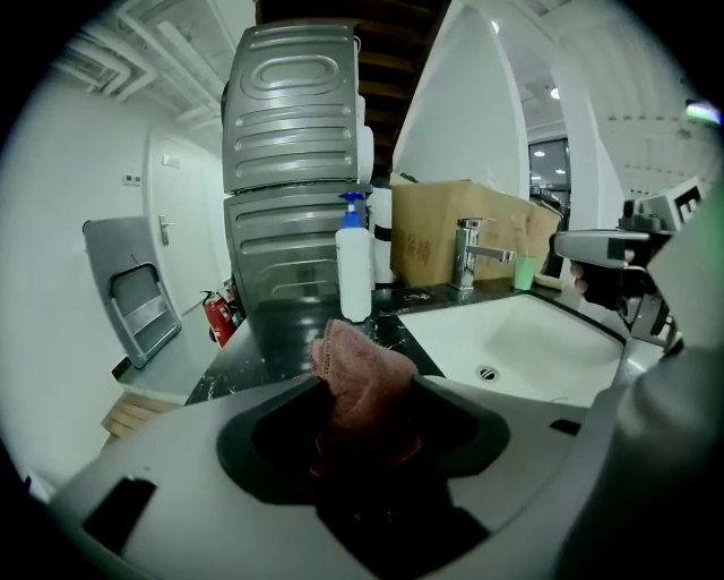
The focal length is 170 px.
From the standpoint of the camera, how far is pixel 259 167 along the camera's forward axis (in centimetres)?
43.6

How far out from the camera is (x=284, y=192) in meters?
0.492

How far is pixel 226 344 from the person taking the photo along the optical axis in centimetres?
22.0

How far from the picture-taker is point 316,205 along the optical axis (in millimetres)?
533

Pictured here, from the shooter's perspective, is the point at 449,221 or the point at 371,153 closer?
the point at 449,221

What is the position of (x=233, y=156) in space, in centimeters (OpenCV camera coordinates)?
(-44.1, -45.7, 39.5)

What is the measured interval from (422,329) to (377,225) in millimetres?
1118

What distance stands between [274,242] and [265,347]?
0.450 metres

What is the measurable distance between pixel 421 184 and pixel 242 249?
677 millimetres

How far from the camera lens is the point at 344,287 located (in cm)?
26.1

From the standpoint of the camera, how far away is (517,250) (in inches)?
14.82

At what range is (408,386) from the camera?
91 millimetres

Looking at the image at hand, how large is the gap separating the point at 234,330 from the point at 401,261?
99.6 cm

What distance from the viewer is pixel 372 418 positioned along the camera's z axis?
0.084 metres

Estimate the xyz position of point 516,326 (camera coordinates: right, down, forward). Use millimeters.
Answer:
(284, 64, 257)

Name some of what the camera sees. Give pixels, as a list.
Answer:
- pink towel [363, 375]

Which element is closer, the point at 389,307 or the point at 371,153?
the point at 389,307

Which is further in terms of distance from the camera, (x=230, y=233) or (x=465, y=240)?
(x=230, y=233)
